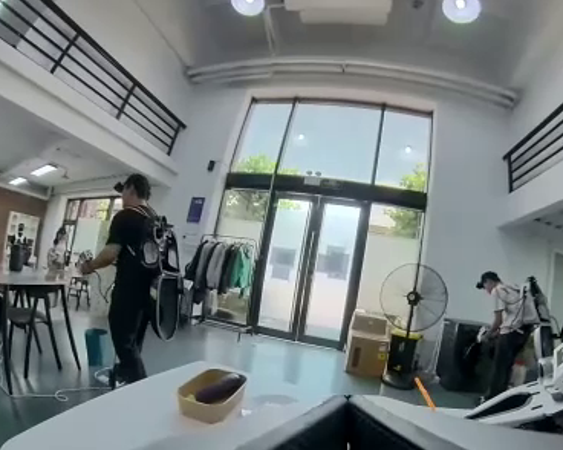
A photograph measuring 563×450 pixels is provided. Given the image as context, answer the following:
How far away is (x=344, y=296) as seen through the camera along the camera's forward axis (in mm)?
3495

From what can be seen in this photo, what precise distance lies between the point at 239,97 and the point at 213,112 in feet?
2.004

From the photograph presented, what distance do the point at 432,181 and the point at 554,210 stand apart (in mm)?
1901

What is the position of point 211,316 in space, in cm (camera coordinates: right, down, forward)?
(-135.5, 162.8, 414.9)

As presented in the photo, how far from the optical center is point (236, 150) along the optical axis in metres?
4.867

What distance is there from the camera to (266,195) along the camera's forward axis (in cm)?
436.7

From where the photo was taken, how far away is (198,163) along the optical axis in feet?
15.325

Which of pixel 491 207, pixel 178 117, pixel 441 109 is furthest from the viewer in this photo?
pixel 178 117

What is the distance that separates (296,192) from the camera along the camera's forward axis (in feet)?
13.717

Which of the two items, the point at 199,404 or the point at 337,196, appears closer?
the point at 199,404

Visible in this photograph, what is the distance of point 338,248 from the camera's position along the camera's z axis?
12.262 feet

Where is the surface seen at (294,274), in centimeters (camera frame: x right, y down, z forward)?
(20.2, 82.7, 384.4)

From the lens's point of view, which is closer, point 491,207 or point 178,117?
point 491,207

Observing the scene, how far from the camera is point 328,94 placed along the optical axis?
4465 millimetres

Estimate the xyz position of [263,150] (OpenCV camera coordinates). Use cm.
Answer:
(-36.4, -144.7, 468.4)

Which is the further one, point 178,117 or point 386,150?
point 178,117

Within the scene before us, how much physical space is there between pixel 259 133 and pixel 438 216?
3.736 meters

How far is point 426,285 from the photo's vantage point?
2393 mm

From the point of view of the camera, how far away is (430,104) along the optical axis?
373.5 centimetres

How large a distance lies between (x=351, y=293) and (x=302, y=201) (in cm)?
181.2

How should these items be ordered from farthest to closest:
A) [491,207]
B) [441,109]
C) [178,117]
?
[178,117] → [441,109] → [491,207]

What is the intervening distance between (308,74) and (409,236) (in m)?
3.673

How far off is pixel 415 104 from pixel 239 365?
5.220m
